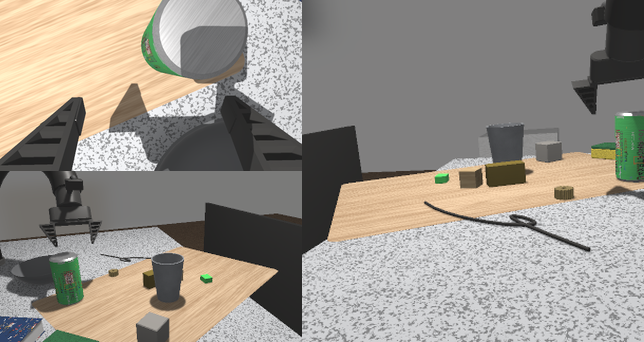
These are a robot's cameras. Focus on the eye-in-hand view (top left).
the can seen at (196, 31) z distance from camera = 0.150 meters
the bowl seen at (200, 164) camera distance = 0.285 meters
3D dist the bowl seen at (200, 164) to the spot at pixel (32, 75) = 0.229 meters
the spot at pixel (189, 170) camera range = 0.284 meters
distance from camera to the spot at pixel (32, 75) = 0.257 meters
